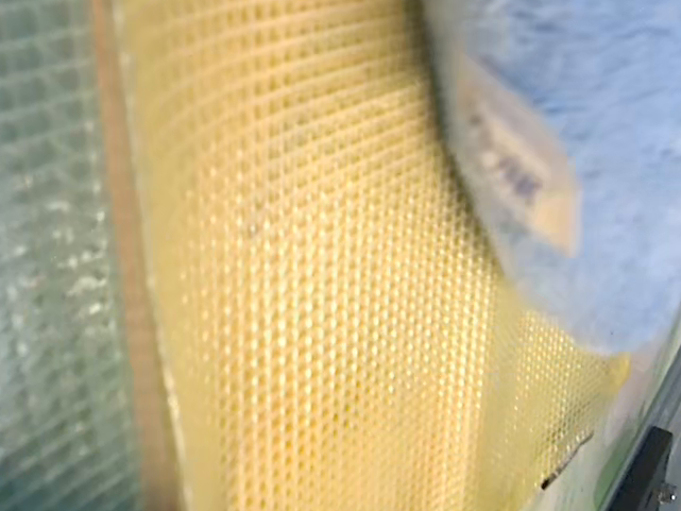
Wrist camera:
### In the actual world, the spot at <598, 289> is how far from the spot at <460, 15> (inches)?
I get 2.7 inches.

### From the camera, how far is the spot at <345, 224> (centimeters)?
Somewhere near 11.0 centimeters.

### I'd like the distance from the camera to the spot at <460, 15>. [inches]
The camera is 3.8 inches from the spot at <460, 15>.

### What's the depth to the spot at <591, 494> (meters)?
Looks like 0.354 meters.

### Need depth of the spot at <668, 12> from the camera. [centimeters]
Looks like 9.8 centimeters.

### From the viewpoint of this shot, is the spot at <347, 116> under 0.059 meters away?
no

